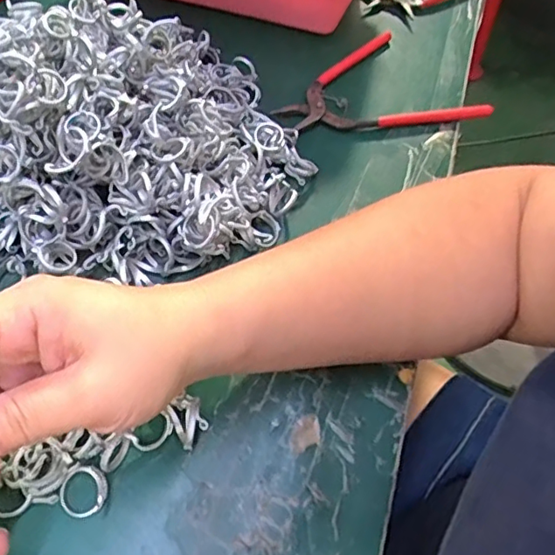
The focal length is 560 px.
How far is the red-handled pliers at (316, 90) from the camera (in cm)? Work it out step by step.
Edge pixels: (295, 124), (493, 106)
Physical size parallel to the image plane ≈ 16.1 cm
Size in pixels = √((493 − 295)² + (124 − 106)²) = 199 px
Depth = focal length × physical size ÷ size in pixels = 560 × 16.1 ÷ 199 = 45.3 cm
